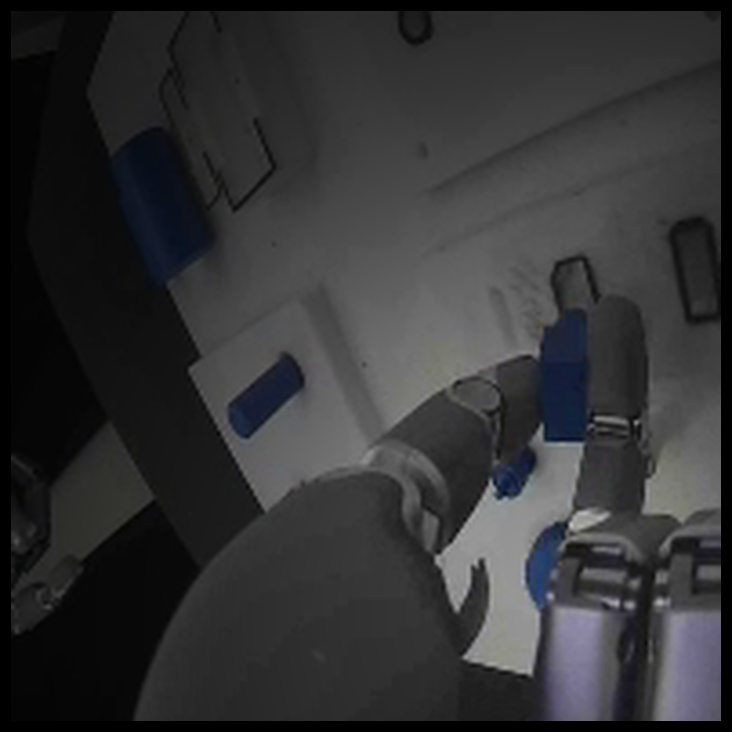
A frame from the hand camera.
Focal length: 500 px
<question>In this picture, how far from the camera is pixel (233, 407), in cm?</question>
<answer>22.7</answer>
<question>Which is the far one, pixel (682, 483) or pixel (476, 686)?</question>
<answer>pixel (476, 686)</answer>
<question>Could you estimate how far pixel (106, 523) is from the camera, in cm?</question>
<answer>141.8</answer>
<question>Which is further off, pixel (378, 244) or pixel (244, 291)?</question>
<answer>pixel (244, 291)</answer>
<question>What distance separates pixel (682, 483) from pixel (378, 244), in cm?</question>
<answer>13.6</answer>
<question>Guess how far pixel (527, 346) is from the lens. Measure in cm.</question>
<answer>15.8</answer>
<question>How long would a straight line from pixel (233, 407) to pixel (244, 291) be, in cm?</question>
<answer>6.8</answer>
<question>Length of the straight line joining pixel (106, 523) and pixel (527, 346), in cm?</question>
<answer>156.6</answer>
